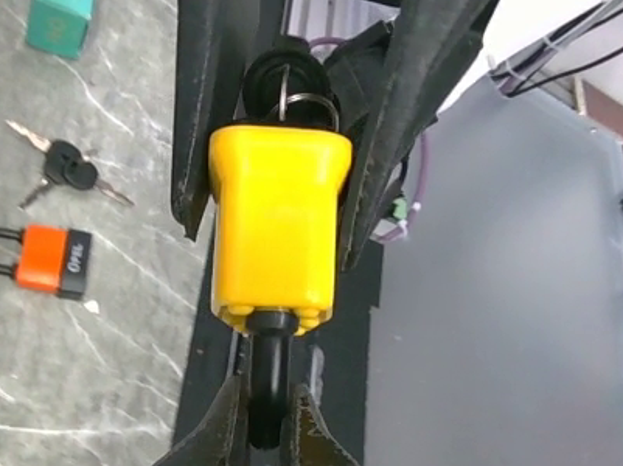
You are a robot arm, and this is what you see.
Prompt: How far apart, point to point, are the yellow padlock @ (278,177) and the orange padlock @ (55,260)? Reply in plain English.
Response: The direct distance between the yellow padlock @ (278,177) and the orange padlock @ (55,260) works out to 12.6 inches.

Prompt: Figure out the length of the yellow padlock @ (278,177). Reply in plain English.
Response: The physical length of the yellow padlock @ (278,177) comes to roughly 1.4 inches.

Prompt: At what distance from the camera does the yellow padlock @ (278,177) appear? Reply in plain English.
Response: The distance between the camera and the yellow padlock @ (278,177) comes out to 4.5 inches.

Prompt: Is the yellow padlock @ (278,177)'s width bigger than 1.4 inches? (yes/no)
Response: no

